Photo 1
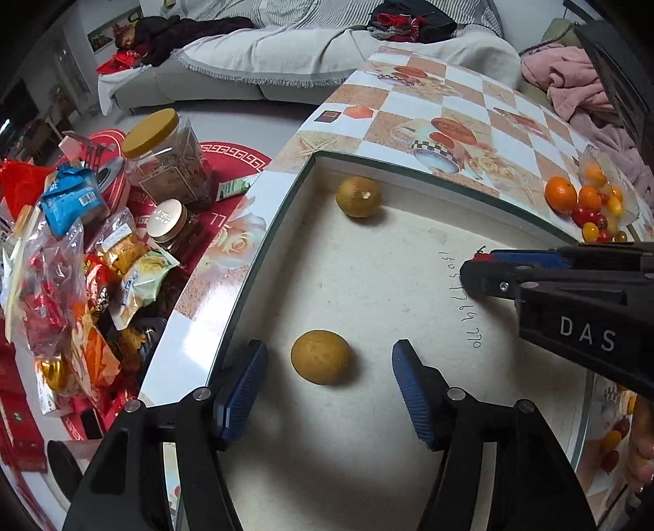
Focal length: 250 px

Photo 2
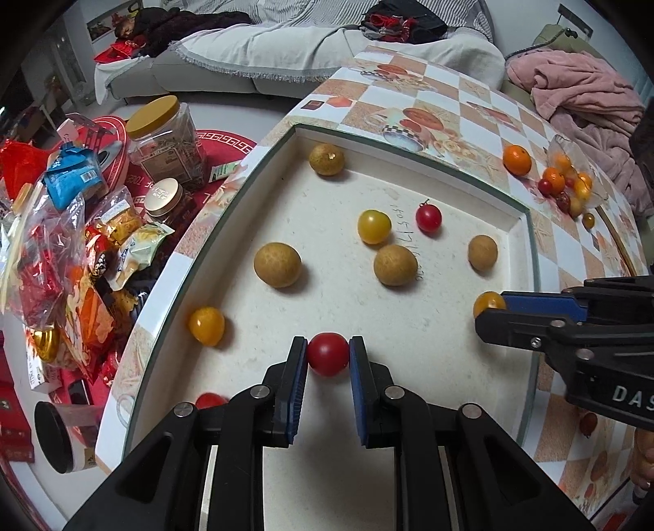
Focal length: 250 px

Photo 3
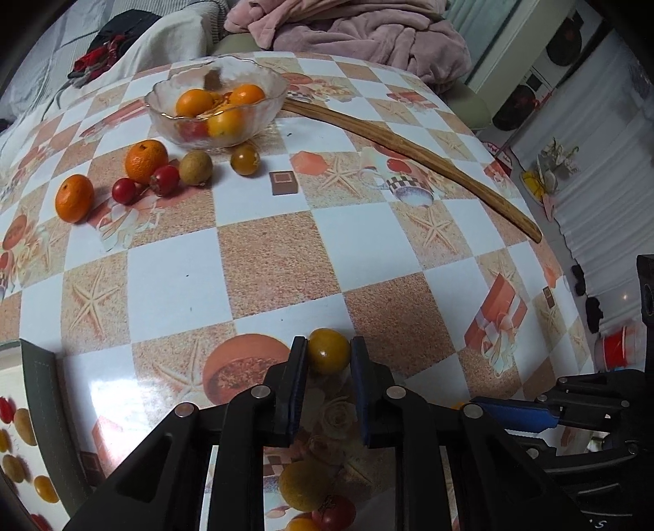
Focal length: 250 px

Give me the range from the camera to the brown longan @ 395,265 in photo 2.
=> I'd estimate 0.139 m.
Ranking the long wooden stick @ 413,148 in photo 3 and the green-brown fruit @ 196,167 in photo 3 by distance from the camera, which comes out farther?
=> The long wooden stick.
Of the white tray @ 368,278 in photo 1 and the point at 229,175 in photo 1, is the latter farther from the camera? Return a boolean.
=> true
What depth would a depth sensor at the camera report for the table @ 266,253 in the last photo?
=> It's 0.151 m away.
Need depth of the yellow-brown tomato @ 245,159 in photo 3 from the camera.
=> I'd say 0.158 m.
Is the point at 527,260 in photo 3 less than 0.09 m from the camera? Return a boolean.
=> false
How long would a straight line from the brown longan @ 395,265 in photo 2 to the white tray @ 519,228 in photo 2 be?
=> My estimate is 0.132 m.
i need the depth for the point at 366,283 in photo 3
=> 0.160 m from the camera.
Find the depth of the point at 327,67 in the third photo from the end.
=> Estimated at 0.656 m.
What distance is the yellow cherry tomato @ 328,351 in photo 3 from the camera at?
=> Looks like 0.115 m.
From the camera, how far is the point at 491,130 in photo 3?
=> I'd estimate 1.351 m.
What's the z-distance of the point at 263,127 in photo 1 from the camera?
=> The point at 263,127 in photo 1 sits about 1.043 m away.
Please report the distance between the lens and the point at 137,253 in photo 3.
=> 0.128 m or so.
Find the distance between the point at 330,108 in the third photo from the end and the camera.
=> About 0.223 m from the camera.
